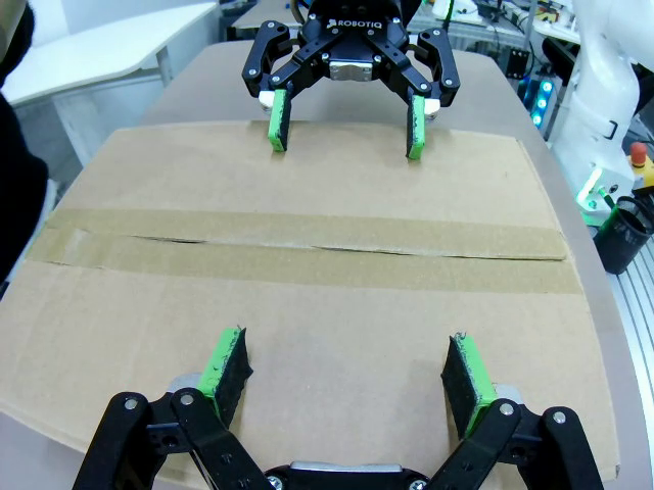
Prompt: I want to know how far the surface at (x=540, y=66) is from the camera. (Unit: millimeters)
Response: 1570 mm

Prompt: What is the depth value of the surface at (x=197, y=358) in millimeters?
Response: 151 mm

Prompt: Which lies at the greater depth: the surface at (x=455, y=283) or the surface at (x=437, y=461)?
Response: the surface at (x=455, y=283)

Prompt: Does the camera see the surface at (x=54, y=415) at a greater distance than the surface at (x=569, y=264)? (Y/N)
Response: N

